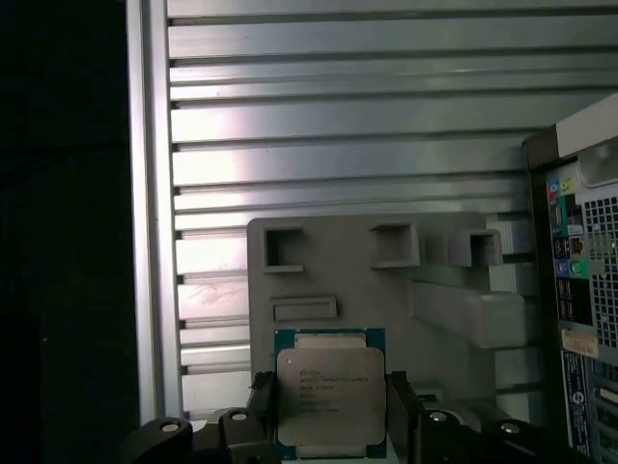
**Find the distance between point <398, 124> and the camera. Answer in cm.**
35.7

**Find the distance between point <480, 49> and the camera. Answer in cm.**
36.5

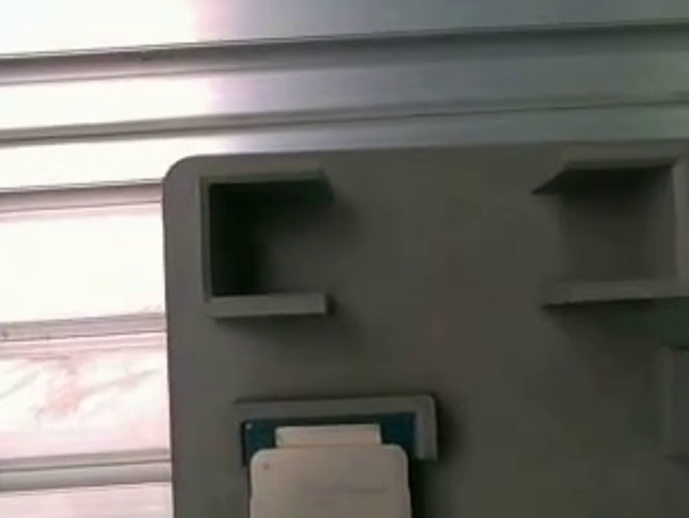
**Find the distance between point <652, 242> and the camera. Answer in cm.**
23.5

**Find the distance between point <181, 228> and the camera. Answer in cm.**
25.8

